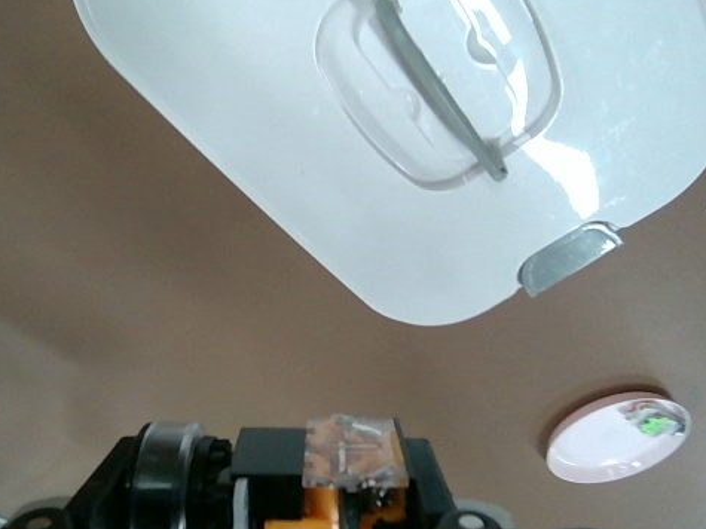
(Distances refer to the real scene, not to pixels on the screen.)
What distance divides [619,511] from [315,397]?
0.58 metres

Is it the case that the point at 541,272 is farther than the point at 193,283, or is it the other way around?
the point at 193,283

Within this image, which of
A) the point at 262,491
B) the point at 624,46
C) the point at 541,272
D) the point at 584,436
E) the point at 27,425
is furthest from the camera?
the point at 584,436

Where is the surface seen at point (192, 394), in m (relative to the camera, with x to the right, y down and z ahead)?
(-0.178, 0.144, 0.626)

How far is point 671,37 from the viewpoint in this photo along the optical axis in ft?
0.95

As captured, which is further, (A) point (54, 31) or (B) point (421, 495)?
(A) point (54, 31)

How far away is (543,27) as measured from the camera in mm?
278

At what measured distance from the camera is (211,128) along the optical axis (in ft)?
0.93

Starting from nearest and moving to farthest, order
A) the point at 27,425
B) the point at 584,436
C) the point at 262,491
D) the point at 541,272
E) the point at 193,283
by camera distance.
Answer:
the point at 262,491
the point at 541,272
the point at 193,283
the point at 27,425
the point at 584,436

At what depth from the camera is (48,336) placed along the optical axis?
546mm

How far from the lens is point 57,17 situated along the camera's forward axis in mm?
377

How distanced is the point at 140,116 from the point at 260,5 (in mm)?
215

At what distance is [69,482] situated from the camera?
0.70 meters

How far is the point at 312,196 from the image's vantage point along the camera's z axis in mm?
317

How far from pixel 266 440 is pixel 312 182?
0.19 meters

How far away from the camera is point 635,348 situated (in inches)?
26.95

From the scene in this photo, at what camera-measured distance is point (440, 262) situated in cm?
35.9

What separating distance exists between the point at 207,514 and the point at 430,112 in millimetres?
228

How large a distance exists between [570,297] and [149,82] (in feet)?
1.62

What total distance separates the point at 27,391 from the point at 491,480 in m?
0.61

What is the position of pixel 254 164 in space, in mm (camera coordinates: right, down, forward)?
(-52, -53, 300)

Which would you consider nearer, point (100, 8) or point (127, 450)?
point (127, 450)

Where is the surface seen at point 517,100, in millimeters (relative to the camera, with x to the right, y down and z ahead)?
(84, -84, 300)
